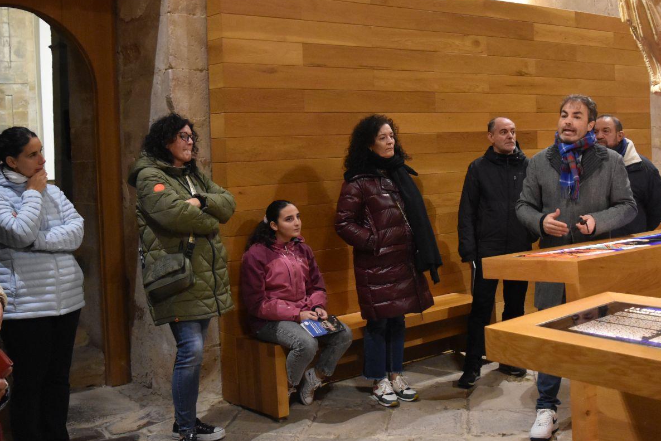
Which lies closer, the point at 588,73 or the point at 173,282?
the point at 173,282

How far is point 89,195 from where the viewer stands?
5.04 meters

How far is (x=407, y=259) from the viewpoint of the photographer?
4426 millimetres

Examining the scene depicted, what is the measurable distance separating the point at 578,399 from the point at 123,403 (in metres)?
2.64

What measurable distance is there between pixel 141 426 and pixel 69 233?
1203 mm

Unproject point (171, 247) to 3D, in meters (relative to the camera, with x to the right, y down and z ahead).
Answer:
(-0.71, 0.12, 3.73)

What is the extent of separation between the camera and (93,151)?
16.1ft

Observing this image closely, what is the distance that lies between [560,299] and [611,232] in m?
0.76

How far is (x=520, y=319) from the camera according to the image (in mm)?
2208

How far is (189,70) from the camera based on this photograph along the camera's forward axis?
4.48 metres

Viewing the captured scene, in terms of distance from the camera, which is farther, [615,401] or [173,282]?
[173,282]

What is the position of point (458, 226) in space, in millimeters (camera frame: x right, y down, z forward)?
(759, 36, 4790)

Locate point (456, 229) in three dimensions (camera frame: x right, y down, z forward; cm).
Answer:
(85, 6, 549)

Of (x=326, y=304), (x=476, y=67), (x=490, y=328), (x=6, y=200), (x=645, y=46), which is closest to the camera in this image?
(x=490, y=328)

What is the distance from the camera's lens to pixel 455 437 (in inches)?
151

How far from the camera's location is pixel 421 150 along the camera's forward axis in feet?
17.2

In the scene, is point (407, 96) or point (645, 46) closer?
point (645, 46)

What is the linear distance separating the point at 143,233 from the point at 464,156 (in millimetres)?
2519

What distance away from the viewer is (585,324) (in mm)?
2124

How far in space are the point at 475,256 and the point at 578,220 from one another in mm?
995

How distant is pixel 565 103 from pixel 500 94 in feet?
6.13

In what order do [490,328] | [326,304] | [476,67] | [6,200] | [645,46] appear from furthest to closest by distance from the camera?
1. [476,67]
2. [326,304]
3. [6,200]
4. [645,46]
5. [490,328]

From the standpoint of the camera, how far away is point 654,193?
4.41 meters
